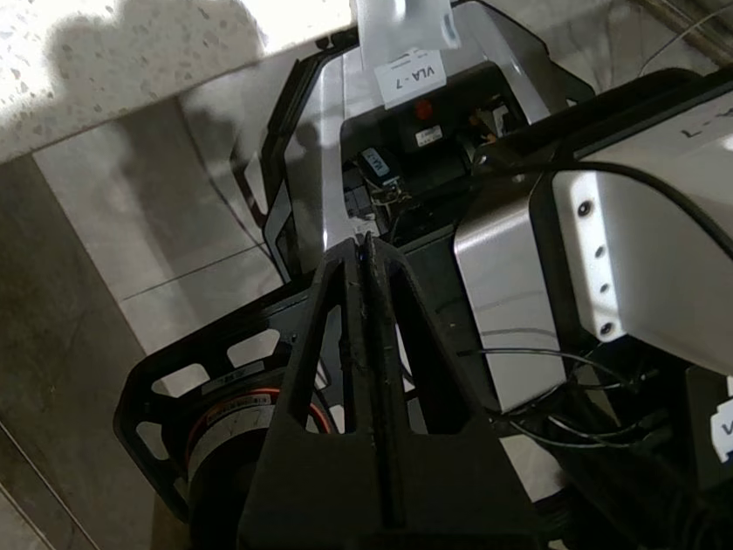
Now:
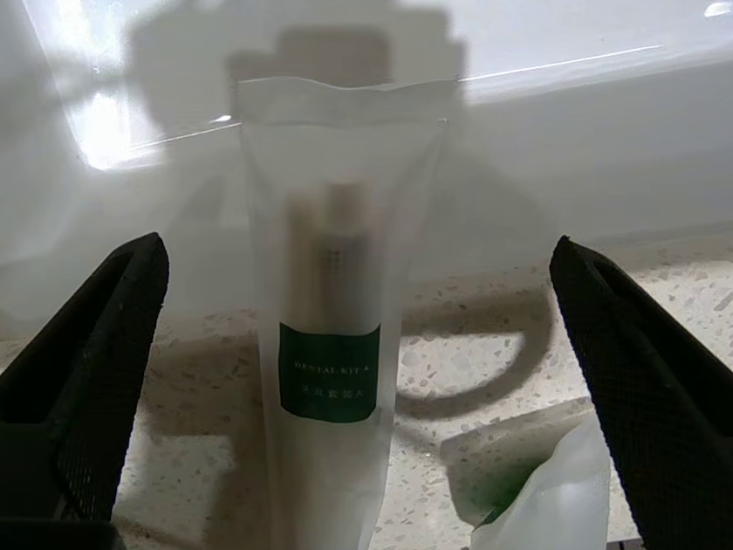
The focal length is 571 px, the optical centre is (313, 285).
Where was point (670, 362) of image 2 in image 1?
on the gripper
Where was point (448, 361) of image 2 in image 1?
out of view
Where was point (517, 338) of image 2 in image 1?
out of view
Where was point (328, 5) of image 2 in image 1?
out of view
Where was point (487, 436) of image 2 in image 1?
out of view
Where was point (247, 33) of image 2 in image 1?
out of view
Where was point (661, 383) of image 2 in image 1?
on the gripper
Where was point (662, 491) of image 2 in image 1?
on the gripper
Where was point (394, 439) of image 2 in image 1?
out of view
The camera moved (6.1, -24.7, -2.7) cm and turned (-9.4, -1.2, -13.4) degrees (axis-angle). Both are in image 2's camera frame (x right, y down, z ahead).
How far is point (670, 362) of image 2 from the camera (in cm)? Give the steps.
Same point in image 1: it moves with the camera, so can't triangulate
Depth ≈ 9.2 cm
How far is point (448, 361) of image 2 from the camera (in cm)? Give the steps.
Same point in image 1: out of view, so can't triangulate
Depth ≈ 16.1 cm
